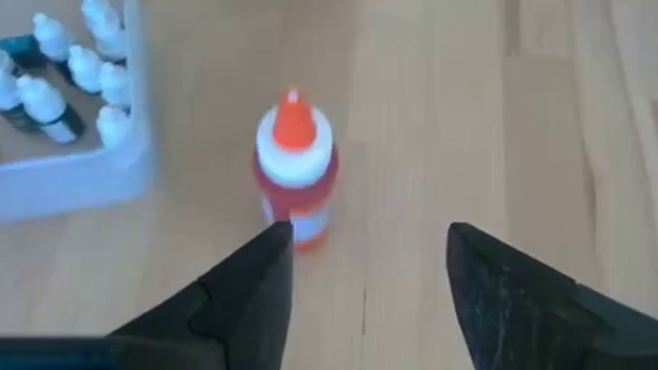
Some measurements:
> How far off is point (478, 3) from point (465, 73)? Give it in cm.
6.1
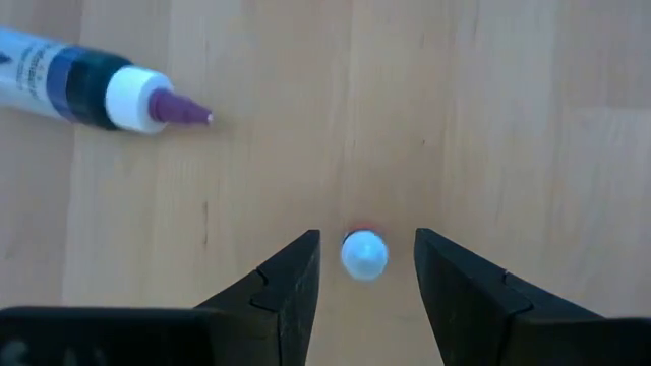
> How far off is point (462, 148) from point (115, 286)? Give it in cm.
18.4
